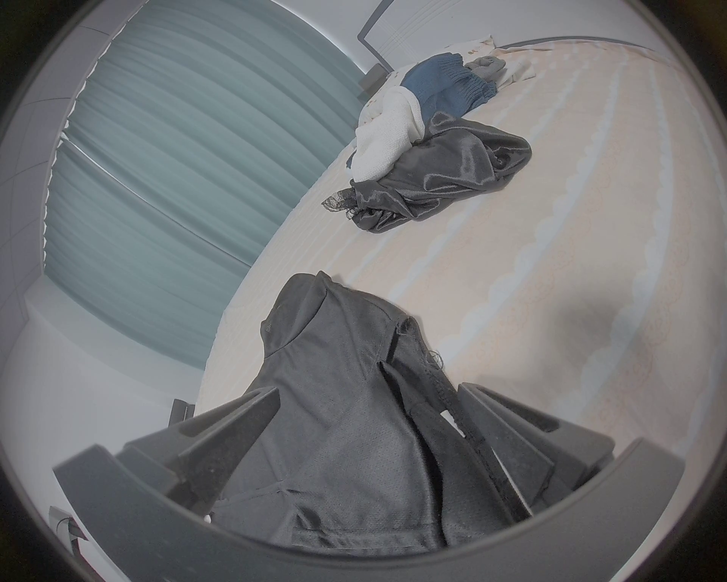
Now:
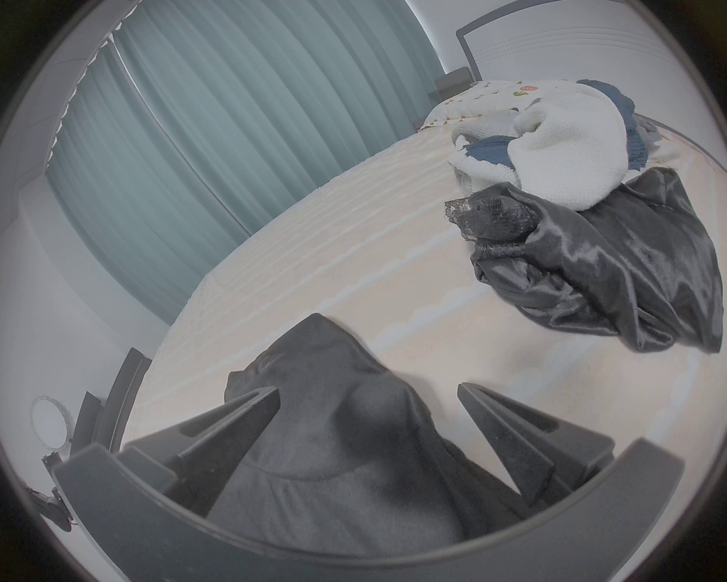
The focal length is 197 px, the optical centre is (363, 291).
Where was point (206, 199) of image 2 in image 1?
[205, 250]
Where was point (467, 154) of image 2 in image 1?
[346, 167]
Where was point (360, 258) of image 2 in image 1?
[317, 245]
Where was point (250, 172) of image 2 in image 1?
[234, 216]
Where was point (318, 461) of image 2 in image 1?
[301, 323]
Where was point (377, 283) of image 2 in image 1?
[323, 252]
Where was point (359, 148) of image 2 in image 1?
[316, 166]
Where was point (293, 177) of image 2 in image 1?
[271, 208]
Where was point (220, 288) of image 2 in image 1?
[241, 309]
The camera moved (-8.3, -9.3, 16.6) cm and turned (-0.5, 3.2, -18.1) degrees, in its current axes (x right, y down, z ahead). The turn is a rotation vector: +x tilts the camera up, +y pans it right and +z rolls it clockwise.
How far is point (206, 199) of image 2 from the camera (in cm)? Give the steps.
In image 1: (205, 250)
Lens distortion: too large to triangulate
Depth by eye ≈ 102.6 cm
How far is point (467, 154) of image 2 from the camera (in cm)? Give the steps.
In image 1: (346, 167)
Lens distortion: too large to triangulate
Depth by eye ≈ 16.3 cm
